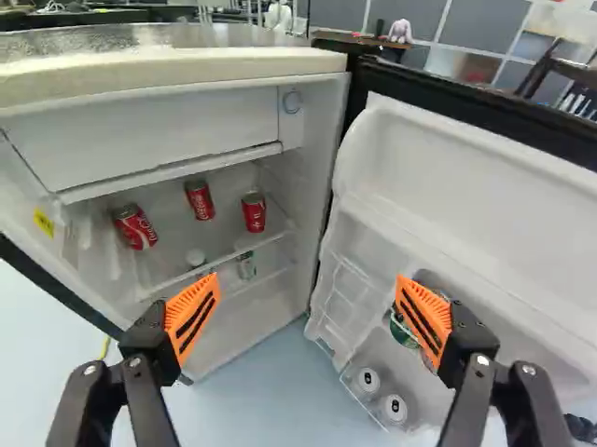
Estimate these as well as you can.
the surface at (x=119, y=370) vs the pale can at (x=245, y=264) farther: the pale can at (x=245, y=264)
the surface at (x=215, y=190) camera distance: 71 cm
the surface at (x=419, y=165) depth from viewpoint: 29 cm
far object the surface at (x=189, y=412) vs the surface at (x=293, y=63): the surface at (x=189, y=412)
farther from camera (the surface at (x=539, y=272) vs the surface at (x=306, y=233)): the surface at (x=306, y=233)
